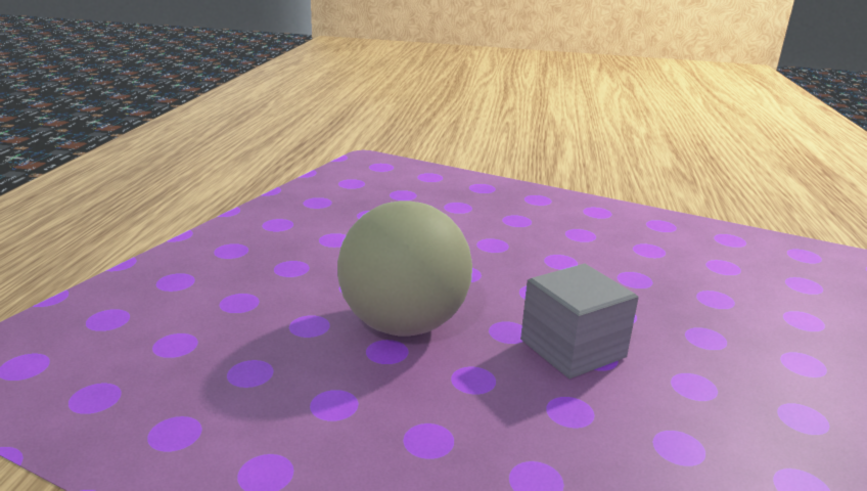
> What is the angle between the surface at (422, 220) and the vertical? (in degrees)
67
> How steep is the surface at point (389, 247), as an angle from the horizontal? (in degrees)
49
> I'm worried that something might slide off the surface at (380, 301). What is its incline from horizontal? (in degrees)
90
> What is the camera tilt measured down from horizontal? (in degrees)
26
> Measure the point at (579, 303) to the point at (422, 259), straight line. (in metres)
0.06
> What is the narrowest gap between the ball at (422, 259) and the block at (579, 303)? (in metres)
0.02
